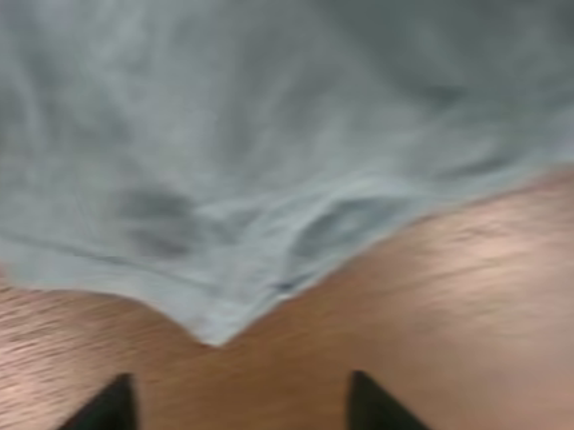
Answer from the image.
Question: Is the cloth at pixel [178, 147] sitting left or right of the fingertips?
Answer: Left

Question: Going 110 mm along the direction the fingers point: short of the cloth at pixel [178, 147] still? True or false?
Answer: False

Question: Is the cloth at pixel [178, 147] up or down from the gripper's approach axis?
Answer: Up

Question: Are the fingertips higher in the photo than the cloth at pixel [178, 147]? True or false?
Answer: False

